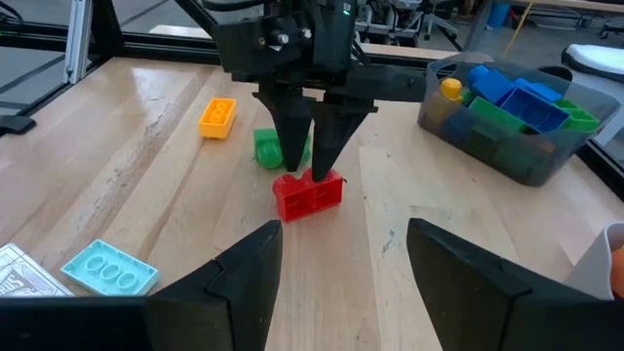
* **the spot at pixel (465,137) distance from viewpoint:** 397 mm
* **the spot at pixel (75,73) depth (from camera):** 467 mm
* **greater camera distance (the spot at pixel (282,331), the spot at pixel (53,193)):** the spot at pixel (53,193)
* **the spot at pixel (594,78) depth:** 1532 mm
